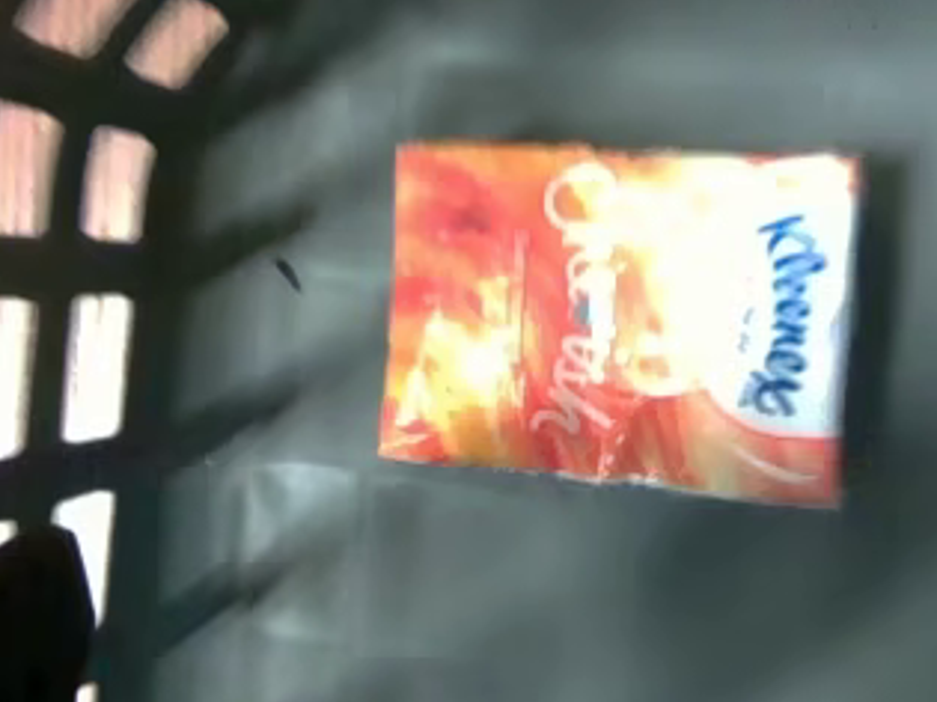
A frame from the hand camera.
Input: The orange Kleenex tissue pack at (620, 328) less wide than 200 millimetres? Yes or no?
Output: Yes
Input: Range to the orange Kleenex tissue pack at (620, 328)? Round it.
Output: In camera coordinates, the orange Kleenex tissue pack at (620, 328) has a depth of 0.15 metres.
